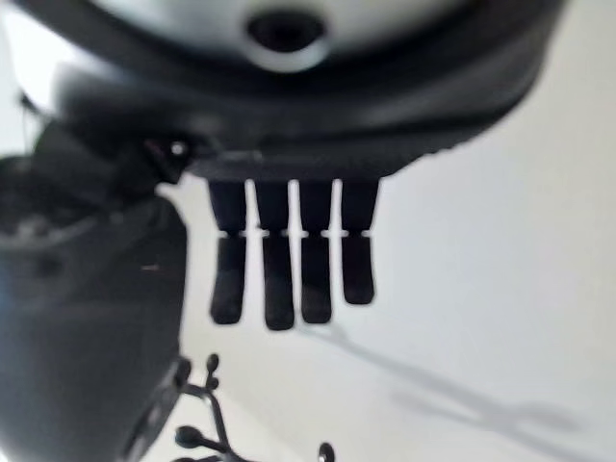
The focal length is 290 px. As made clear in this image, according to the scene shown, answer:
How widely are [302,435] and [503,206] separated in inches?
27.36

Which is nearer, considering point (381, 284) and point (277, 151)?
point (277, 151)

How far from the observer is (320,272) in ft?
0.387

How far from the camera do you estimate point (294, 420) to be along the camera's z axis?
2.451 ft

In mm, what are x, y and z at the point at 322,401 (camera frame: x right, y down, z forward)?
(37, 377, 682)

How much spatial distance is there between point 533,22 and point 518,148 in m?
0.486

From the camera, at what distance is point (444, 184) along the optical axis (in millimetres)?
486

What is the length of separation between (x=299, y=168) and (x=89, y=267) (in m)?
0.050

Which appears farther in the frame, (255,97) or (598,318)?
(598,318)

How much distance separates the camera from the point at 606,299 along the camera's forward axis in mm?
388

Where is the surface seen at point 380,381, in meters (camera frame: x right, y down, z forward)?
(0.148, 0.284, 0.586)

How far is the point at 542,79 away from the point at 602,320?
1.127ft

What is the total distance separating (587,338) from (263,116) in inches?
21.96

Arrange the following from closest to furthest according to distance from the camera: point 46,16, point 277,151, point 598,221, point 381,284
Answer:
1. point 46,16
2. point 277,151
3. point 598,221
4. point 381,284

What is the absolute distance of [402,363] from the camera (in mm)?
556

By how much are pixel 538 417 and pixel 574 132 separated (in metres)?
0.427

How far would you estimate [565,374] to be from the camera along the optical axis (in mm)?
423

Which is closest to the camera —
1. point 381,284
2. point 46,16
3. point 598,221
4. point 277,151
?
point 46,16

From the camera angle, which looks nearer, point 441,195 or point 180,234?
point 180,234

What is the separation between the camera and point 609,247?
1.255ft

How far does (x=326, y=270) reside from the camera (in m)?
0.119

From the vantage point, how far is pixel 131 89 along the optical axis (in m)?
0.046

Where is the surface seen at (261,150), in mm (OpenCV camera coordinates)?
(-9, -19, 60)
